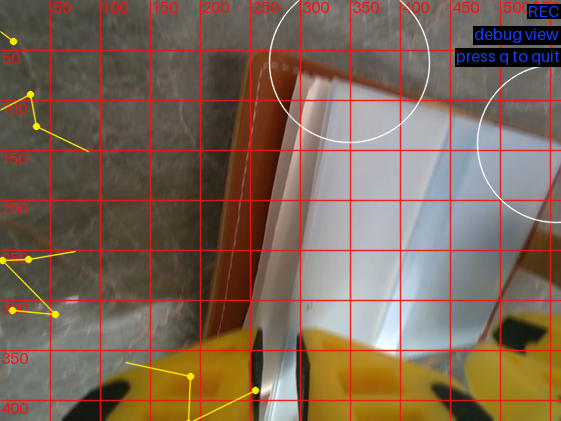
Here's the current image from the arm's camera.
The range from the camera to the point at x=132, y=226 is nine centimetres.
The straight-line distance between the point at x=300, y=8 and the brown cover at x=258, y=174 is four centimetres.
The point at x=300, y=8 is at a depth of nine centimetres.
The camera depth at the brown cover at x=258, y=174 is nine centimetres.
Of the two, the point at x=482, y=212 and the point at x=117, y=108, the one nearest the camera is the point at x=117, y=108.
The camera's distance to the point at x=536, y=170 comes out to fourteen centimetres.
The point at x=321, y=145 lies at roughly eight centimetres from the camera.
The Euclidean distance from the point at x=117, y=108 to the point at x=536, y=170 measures fifteen centimetres.
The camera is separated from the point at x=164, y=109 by eight centimetres.
